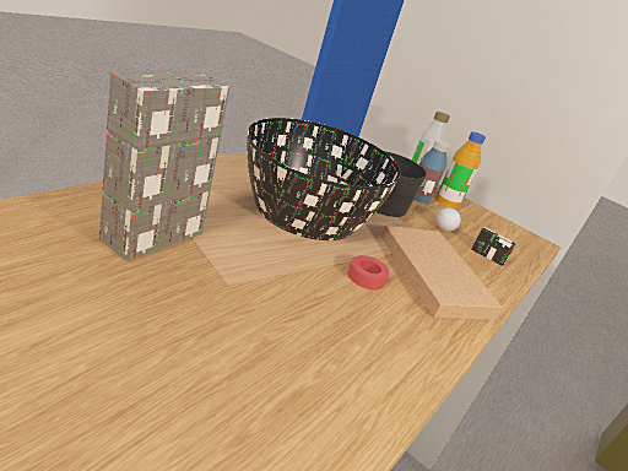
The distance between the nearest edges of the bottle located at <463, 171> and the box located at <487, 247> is 15.3 centimeters.
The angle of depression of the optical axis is 29 degrees.
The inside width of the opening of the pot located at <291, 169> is 24.1 centimeters.
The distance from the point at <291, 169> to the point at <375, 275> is 18.3 centimeters.
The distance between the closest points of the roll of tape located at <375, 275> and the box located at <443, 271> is 4.1 centimeters.
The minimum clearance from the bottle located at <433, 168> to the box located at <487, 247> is 15.5 centimeters.
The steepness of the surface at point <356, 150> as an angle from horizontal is 80 degrees.
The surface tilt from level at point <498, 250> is 90 degrees.
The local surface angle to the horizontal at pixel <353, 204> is 77 degrees.
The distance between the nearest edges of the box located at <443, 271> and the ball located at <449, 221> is 5.2 centimeters.
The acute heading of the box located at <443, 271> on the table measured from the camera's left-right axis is 75 degrees.
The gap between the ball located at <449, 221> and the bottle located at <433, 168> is 7.9 centimeters.
